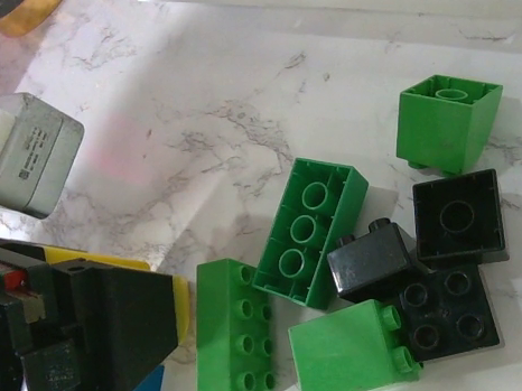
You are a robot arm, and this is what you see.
**Would a person carrying the long green lego at [233, 342] over to the green brick at [448, 112] have to move it toward the right or the left side of the photo?**
Right.

**Ignoring left and right, is the green brick at [448, 112] up or down from the long green lego at [233, 342] in the picture?**
Up.

**If the fingers spread to 20 millimeters, is the green brick at [448, 112] narrow enough for them?**
No.

